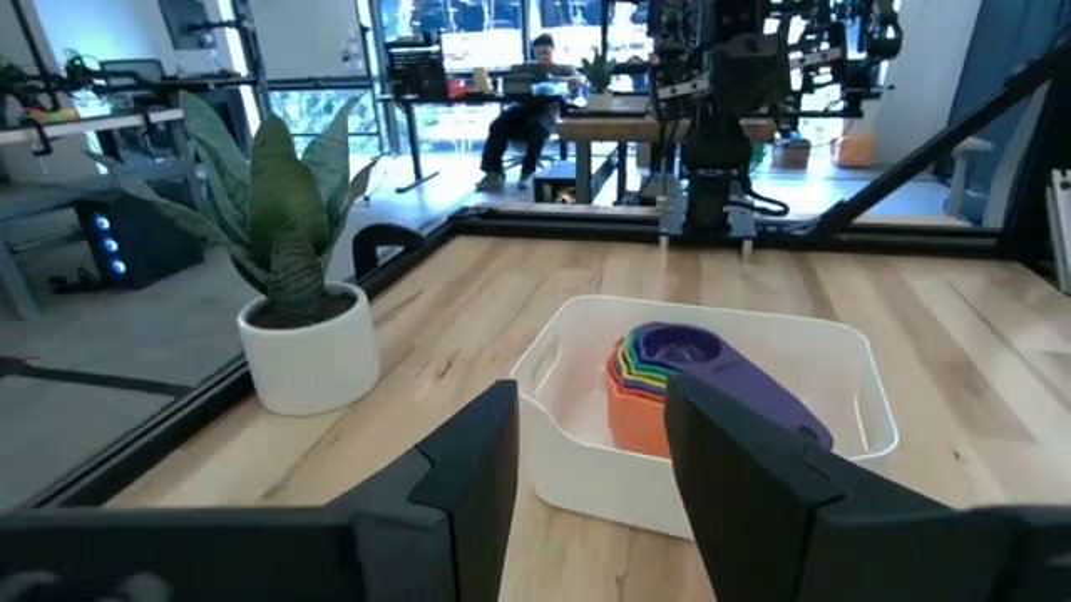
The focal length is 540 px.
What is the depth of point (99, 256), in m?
3.134
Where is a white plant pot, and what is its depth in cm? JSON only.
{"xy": [313, 362], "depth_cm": 41.2}
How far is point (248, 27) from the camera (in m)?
4.572
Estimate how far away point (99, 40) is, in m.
3.777
